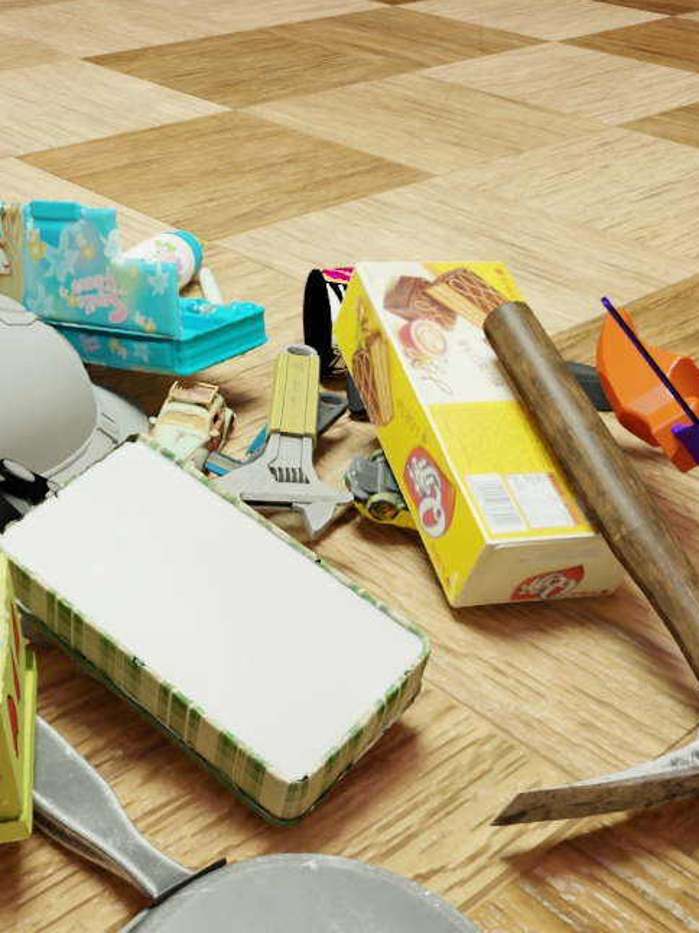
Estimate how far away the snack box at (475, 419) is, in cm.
80.4
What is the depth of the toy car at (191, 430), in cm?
89.0
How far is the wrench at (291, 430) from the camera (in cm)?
84.1
